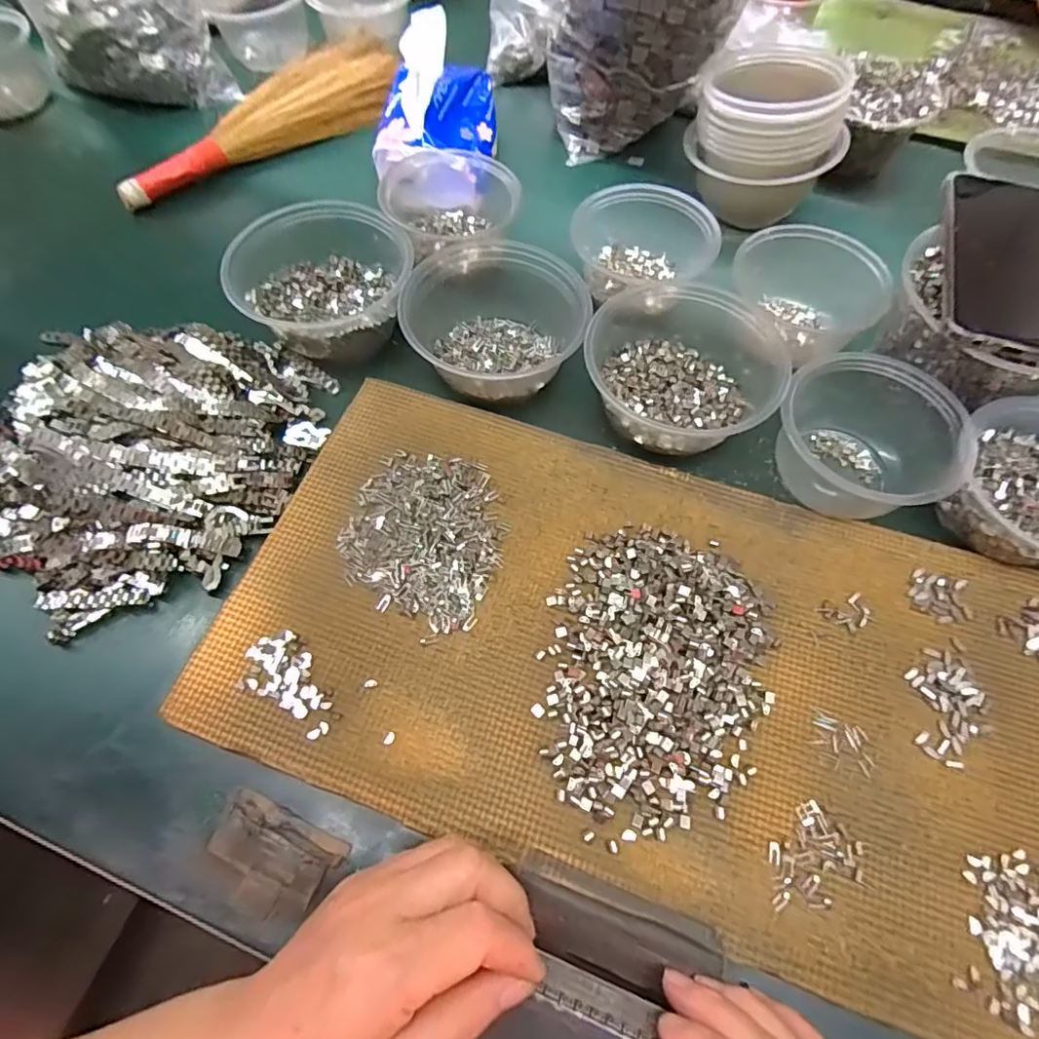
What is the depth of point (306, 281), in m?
0.395
